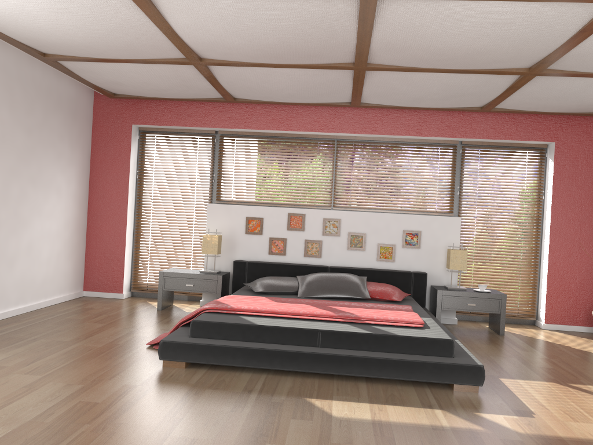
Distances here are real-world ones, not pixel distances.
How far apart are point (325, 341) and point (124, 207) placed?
11.8ft

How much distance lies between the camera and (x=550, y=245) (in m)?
5.76

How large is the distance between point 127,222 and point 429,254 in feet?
11.8

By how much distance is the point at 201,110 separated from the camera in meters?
6.10

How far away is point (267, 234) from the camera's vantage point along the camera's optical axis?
5934 millimetres

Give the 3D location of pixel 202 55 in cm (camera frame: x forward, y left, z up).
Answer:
(426, 78, 139)

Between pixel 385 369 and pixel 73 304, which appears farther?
pixel 73 304

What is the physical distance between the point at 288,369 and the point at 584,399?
1941 mm

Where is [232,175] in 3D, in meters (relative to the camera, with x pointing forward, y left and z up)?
(6.24, 0.78, 0.57)

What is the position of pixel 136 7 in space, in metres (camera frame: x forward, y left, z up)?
(3.32, 1.04, 1.39)

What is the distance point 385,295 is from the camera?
5.06 meters

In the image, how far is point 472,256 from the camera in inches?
237

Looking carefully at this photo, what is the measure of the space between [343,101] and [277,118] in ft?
2.80

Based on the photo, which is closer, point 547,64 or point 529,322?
point 547,64

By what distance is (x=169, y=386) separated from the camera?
124 inches

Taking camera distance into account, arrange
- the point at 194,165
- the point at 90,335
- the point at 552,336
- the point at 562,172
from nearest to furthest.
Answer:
the point at 90,335 < the point at 552,336 < the point at 562,172 < the point at 194,165

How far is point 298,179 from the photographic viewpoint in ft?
20.5

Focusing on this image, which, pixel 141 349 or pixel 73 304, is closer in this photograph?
pixel 141 349

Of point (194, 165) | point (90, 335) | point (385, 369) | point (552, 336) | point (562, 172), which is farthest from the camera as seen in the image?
point (194, 165)

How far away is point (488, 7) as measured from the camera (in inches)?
117

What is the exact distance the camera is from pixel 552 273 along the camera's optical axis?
5.76 metres

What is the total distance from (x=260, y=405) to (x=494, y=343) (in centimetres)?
288

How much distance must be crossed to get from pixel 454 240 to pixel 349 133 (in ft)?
5.60
